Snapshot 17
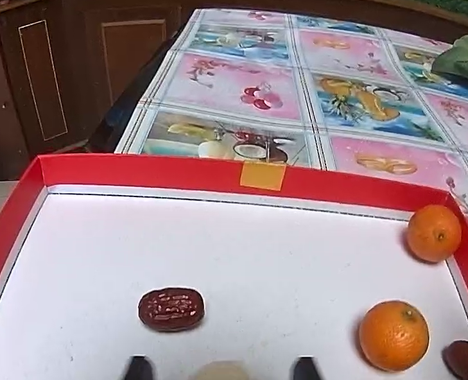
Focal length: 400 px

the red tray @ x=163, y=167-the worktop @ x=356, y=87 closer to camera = The red tray.
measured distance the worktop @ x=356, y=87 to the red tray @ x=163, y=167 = 28 centimetres.
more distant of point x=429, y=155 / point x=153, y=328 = Point x=429, y=155.
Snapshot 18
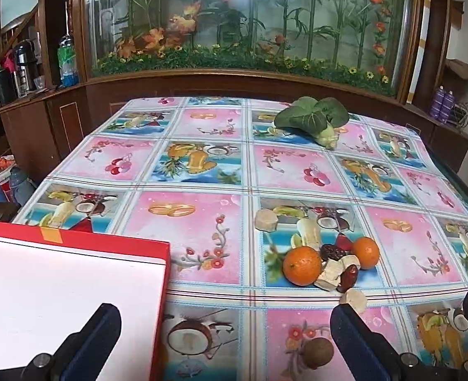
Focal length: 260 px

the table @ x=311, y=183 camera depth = 34 centimetres.
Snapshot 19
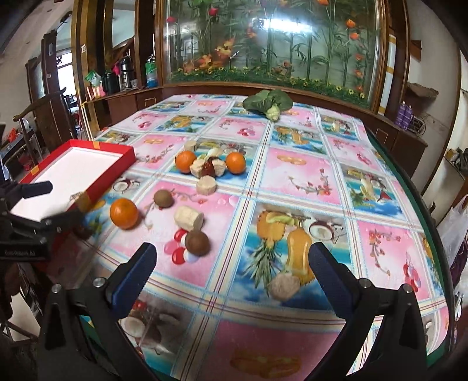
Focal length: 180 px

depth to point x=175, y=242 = 18 centimetres.
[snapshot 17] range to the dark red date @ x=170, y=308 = 16 centimetres.
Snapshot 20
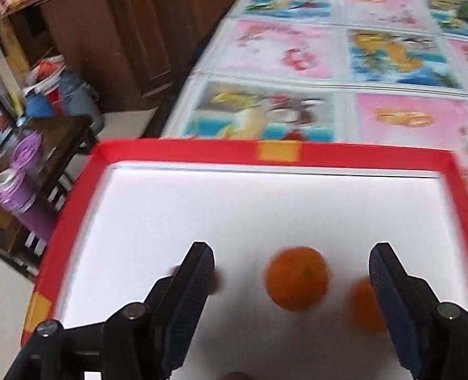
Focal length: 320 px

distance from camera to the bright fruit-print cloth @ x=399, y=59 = 30 centimetres.
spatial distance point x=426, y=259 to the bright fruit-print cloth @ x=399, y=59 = 24 centimetres.
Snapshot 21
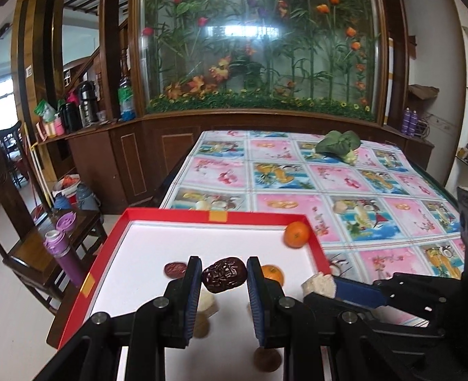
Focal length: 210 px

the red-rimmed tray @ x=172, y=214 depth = 28 centimetres.
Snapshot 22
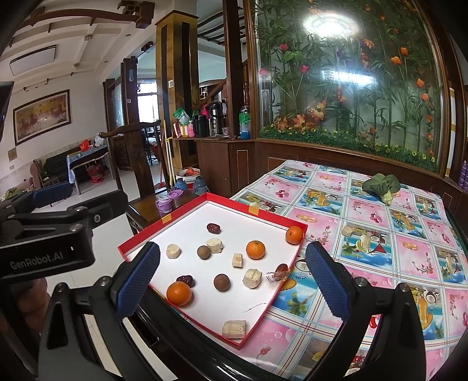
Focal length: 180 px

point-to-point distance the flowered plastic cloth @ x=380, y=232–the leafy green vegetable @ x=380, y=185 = 21 centimetres.
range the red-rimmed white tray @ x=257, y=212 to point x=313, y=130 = 124 centimetres.
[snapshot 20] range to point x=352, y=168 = 21 centimetres.
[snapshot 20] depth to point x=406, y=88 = 27 centimetres.
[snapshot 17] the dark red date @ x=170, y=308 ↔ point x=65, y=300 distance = 6 centimetres.
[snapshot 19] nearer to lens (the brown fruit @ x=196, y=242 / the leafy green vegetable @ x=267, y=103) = The brown fruit.
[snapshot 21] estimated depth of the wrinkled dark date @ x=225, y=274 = 11 centimetres.
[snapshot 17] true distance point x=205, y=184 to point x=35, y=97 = 134 centimetres.
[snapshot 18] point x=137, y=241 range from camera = 20 centimetres.
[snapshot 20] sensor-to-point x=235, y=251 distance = 19 centimetres.
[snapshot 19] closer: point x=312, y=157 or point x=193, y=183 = Point x=193, y=183.
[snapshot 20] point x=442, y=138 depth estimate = 23 centimetres.
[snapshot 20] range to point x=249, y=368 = 15 centimetres.
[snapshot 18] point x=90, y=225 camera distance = 25 centimetres.
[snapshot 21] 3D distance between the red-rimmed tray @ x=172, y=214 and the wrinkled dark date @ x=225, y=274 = 19 centimetres.
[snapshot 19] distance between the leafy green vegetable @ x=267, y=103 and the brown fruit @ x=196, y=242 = 42 centimetres.
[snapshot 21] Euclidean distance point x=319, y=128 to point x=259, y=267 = 142 centimetres.
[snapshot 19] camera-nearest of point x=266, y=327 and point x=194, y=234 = Point x=266, y=327.
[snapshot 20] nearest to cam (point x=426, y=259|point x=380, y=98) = Point x=426, y=259.
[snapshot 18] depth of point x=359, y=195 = 33 centimetres.
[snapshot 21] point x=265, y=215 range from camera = 28 centimetres.
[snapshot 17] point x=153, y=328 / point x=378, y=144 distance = 25 centimetres.
